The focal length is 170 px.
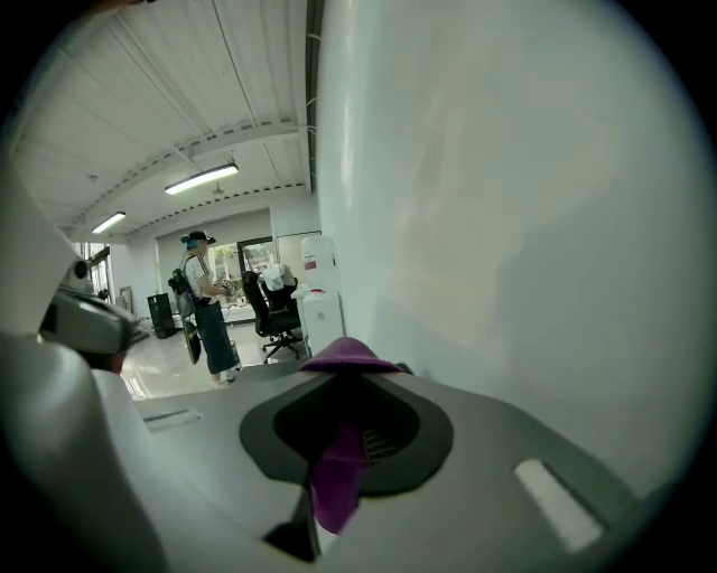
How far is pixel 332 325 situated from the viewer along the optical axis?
1287 mm

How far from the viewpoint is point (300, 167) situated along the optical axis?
257.9 centimetres

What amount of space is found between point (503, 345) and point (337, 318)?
1226 millimetres

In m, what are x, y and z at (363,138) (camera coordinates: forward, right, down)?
(0.331, 0.010, -0.352)

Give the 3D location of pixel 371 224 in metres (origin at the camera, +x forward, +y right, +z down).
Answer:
(0.396, 0.029, -0.147)

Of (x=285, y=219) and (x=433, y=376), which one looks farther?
(x=285, y=219)

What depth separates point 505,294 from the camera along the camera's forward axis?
11.1 centimetres

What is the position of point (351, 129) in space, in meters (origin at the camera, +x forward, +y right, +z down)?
(0.405, -0.025, -0.471)

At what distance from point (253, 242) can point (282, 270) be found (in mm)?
2109

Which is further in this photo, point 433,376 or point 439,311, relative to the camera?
point 433,376

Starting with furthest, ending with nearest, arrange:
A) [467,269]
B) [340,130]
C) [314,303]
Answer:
1. [314,303]
2. [340,130]
3. [467,269]

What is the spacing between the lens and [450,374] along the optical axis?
184 millimetres

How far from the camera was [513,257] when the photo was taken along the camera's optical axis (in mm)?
100

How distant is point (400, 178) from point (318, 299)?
1109 millimetres

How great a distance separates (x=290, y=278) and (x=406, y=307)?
2313 millimetres

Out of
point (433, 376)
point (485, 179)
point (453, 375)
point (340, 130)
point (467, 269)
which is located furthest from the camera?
point (340, 130)

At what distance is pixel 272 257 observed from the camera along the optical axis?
3.63m

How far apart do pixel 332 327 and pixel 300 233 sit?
8.897 feet

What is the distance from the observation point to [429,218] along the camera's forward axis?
0.19 metres

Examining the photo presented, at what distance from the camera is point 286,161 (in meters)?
2.31

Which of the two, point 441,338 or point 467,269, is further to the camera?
point 441,338

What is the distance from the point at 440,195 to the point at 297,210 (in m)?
3.86

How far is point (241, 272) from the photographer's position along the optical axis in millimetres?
3638
